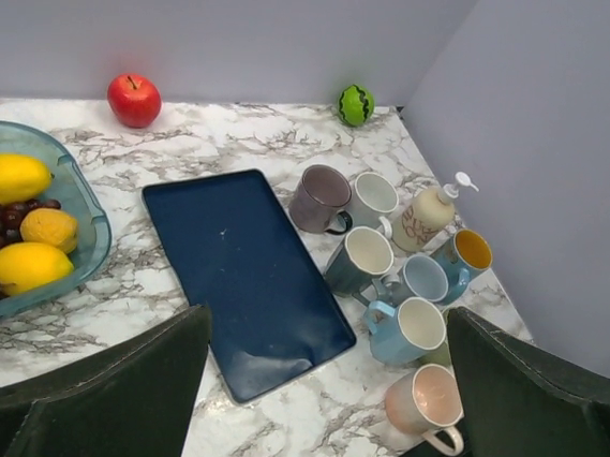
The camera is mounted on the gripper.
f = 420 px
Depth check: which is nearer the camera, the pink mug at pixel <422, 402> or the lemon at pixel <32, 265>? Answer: lemon
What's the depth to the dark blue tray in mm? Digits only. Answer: 665
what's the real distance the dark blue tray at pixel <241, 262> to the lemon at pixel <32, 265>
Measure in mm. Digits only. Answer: 271
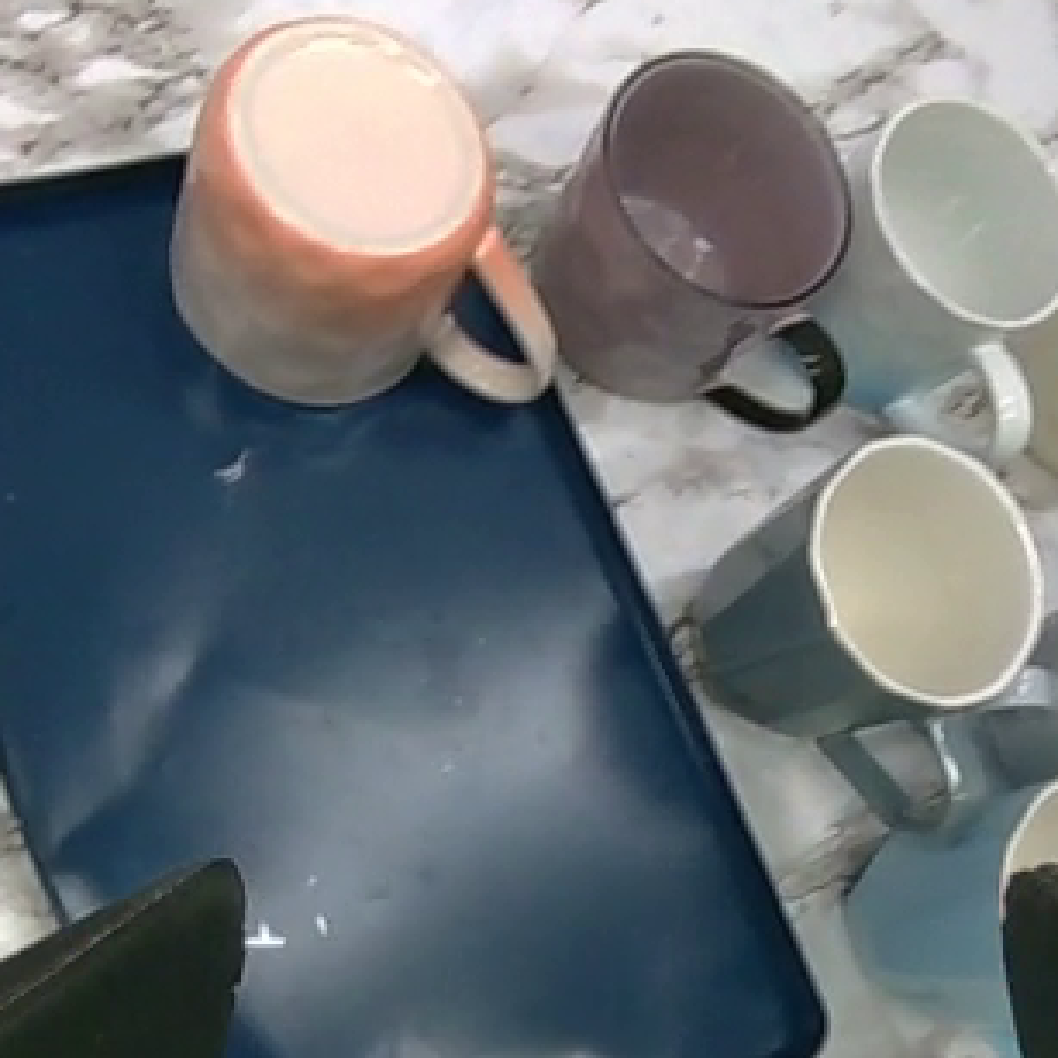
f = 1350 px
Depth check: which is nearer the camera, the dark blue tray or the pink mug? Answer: pink mug
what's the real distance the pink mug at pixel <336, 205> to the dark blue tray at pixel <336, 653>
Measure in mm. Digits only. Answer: 139
